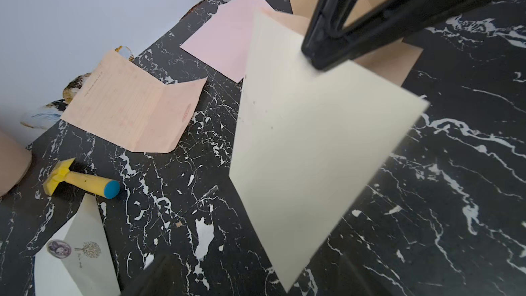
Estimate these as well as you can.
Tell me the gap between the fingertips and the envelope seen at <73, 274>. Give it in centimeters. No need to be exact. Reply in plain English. 25 cm from the fingertips.
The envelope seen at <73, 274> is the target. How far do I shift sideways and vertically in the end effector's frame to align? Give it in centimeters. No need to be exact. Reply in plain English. Go 19 cm left and 14 cm down.
